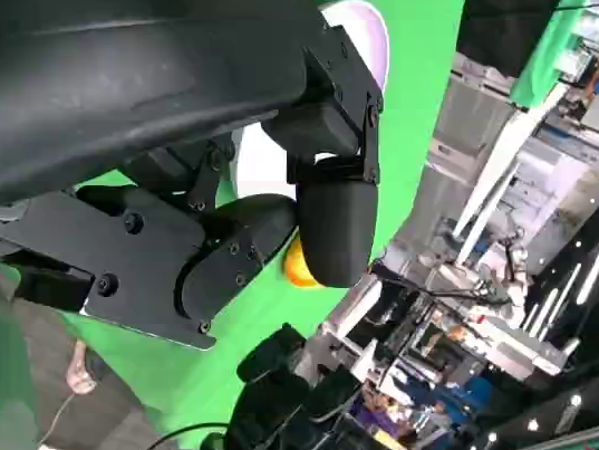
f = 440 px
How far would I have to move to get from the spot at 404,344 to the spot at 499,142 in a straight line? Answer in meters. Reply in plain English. A string stretched from the spot at 404,344 to the spot at 499,142 would measure 2.62 meters.
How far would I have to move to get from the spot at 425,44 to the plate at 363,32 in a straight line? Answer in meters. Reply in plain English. A string stretched from the spot at 425,44 to the plate at 363,32 would measure 0.19 meters.
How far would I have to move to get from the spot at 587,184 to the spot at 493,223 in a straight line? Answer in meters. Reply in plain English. A string stretched from the spot at 587,184 to the spot at 493,223 would measure 1.63 meters.
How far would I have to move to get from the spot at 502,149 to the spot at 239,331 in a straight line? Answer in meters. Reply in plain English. A string stretched from the spot at 502,149 to the spot at 239,331 would measure 1.14 meters.
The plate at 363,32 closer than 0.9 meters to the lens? Yes
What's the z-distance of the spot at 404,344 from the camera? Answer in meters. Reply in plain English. The z-distance from the camera to the spot at 404,344 is 3.57 meters.
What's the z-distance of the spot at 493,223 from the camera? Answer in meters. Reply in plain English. The distance from the camera to the spot at 493,223 is 3.42 meters.
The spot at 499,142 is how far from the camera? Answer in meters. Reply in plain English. Looking through the camera, the spot at 499,142 is about 1.26 meters away.
